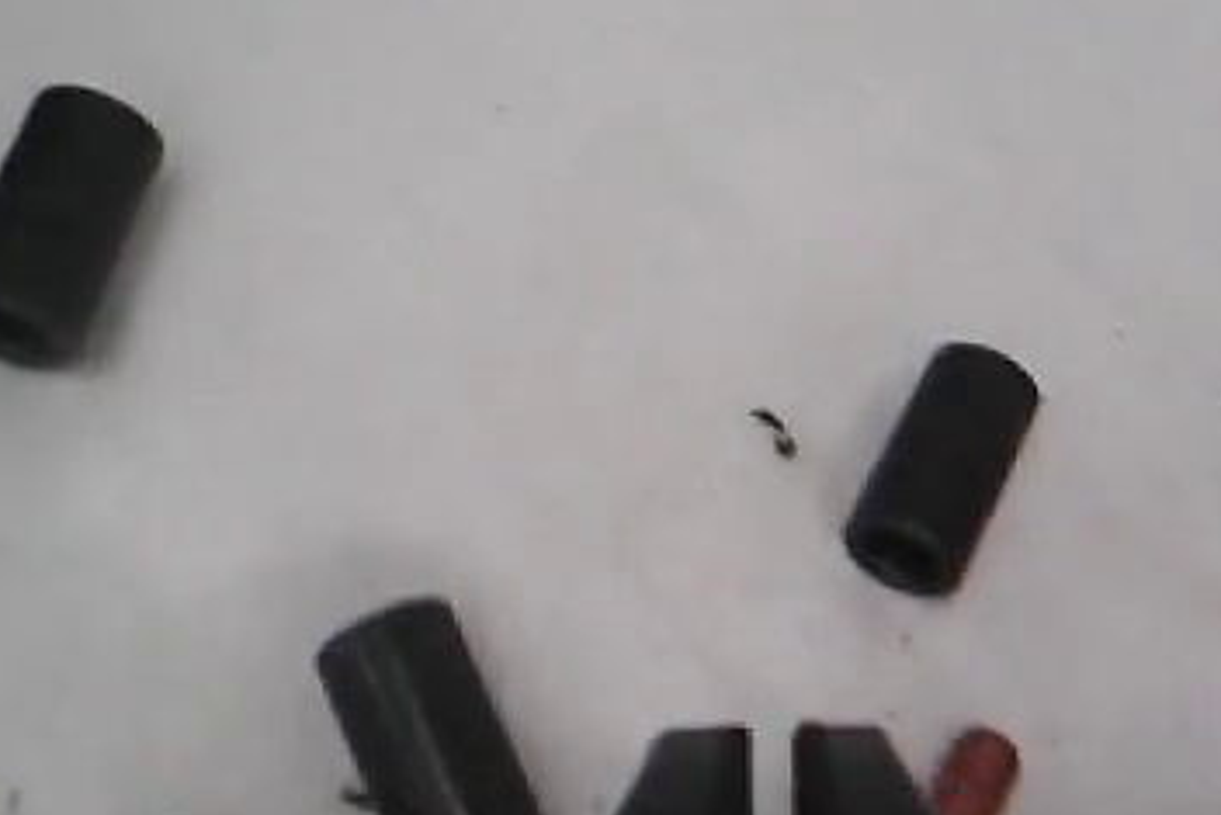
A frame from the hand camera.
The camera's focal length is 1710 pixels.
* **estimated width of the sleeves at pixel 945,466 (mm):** 17
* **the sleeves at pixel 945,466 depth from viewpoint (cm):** 23.5
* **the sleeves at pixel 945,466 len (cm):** 3.8
